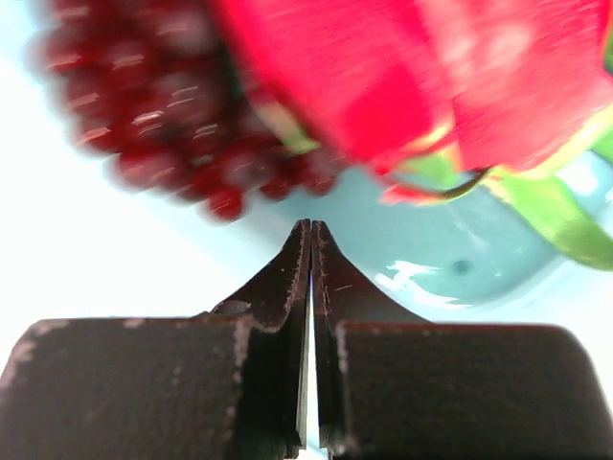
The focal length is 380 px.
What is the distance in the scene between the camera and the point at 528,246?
193mm

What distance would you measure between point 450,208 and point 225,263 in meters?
0.132

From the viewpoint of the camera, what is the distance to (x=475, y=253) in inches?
7.76

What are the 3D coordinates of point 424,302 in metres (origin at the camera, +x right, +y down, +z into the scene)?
(0.058, 0.050, 0.208)

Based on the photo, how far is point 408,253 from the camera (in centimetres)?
20.3

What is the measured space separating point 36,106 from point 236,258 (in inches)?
6.40

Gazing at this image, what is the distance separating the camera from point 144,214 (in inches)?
9.35

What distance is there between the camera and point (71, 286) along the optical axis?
0.255 m

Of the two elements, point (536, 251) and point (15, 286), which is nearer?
point (536, 251)

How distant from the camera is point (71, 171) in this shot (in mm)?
245

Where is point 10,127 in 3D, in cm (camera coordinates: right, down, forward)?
(-20.5, -5.2, 25.1)

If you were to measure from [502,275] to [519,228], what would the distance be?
0.026 m

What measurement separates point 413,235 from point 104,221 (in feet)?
0.633

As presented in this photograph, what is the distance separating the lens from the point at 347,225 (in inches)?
8.14

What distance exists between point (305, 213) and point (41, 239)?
0.618ft

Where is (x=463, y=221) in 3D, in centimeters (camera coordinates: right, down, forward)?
(7.3, 0.6, 19.4)

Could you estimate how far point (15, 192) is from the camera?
0.840 feet

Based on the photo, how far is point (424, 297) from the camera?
0.682ft

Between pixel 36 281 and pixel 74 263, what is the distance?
36 millimetres
